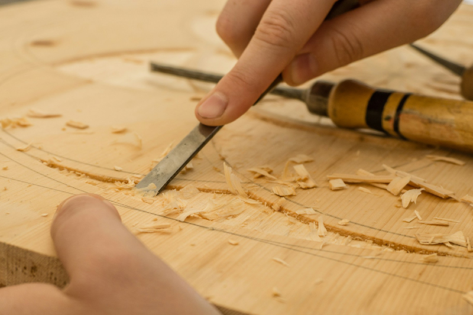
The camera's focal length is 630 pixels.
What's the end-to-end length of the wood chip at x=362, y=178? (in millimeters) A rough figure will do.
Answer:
Estimated 32 mm.
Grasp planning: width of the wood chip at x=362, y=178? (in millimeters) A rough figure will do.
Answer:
3 mm, roughly.
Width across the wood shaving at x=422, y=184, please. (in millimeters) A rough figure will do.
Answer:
4 mm
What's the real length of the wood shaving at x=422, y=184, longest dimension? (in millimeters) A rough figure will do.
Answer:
Roughly 36 mm at its longest.
